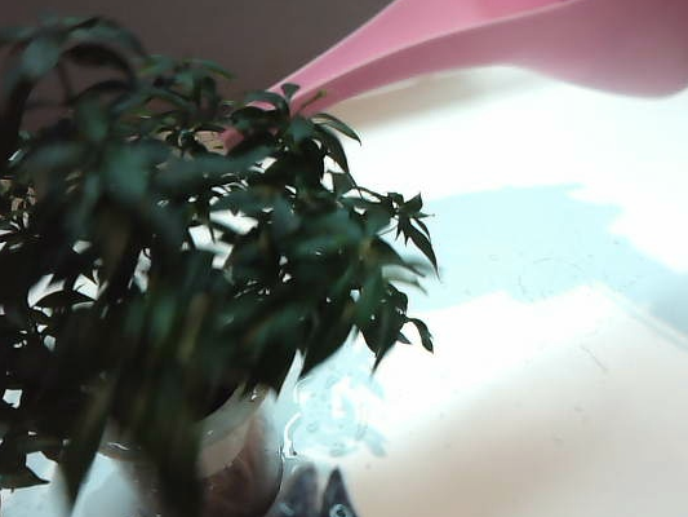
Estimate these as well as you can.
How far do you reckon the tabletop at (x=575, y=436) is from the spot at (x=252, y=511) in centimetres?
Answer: 24.9 centimeters
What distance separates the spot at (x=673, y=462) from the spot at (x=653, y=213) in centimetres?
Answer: 29.9 centimeters
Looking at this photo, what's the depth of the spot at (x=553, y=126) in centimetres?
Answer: 75.9 centimeters
